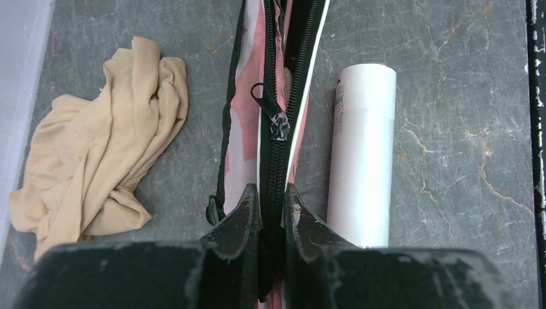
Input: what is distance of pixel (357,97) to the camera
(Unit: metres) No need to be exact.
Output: 0.29 m from the camera.
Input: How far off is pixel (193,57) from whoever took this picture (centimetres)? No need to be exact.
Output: Maybe 41 cm.
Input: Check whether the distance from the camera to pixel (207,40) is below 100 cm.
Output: Yes
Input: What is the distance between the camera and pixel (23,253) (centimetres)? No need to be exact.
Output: 41 cm from the camera.
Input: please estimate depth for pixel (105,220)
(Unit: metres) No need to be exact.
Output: Around 0.37 m.
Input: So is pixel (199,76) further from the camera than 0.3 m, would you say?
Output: Yes
